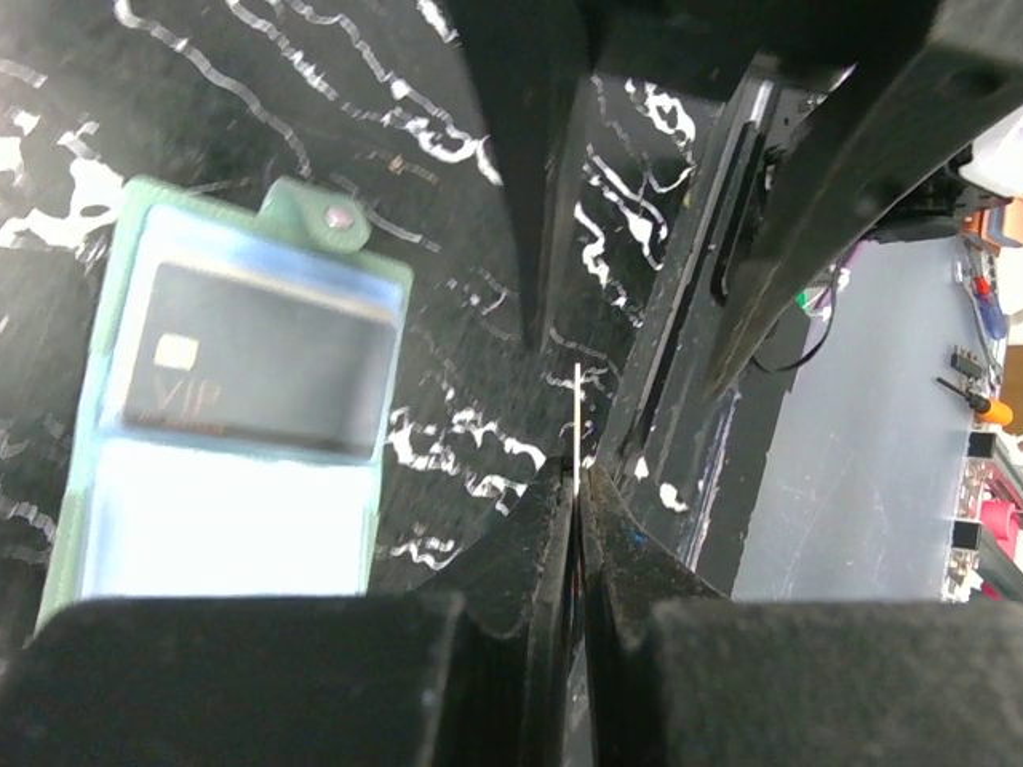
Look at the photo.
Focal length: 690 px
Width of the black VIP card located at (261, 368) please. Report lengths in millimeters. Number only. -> 56
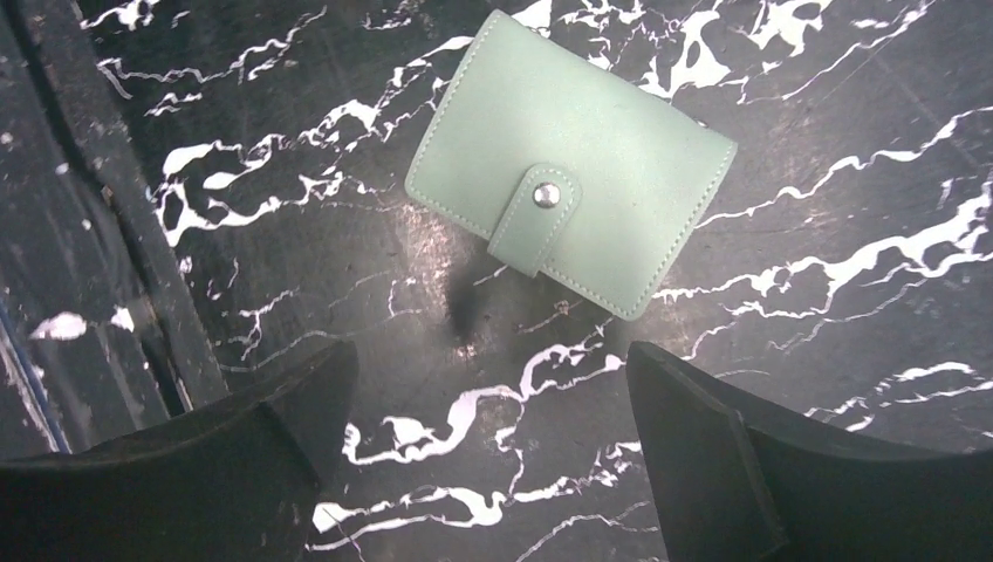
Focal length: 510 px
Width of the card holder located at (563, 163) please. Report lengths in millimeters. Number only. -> 102
